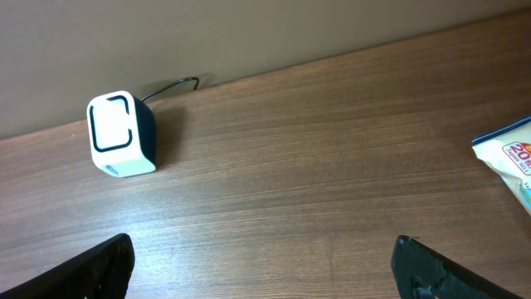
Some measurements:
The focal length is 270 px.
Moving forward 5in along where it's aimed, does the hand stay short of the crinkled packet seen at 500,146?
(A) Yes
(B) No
A
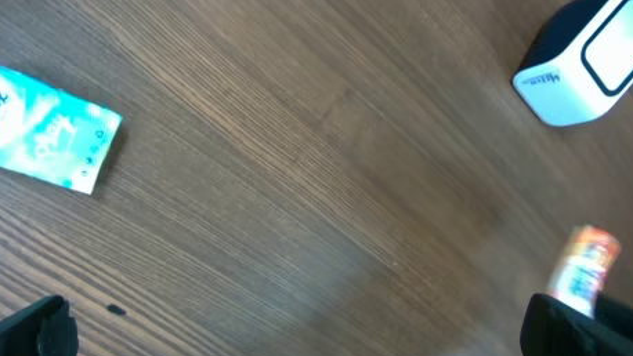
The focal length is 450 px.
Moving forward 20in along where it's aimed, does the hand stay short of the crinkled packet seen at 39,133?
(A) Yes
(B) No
B
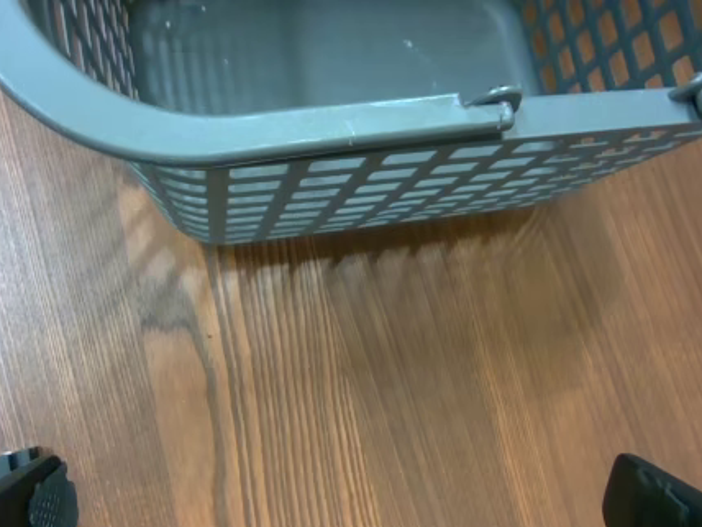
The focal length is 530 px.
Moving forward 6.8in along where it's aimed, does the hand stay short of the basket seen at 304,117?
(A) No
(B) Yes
A
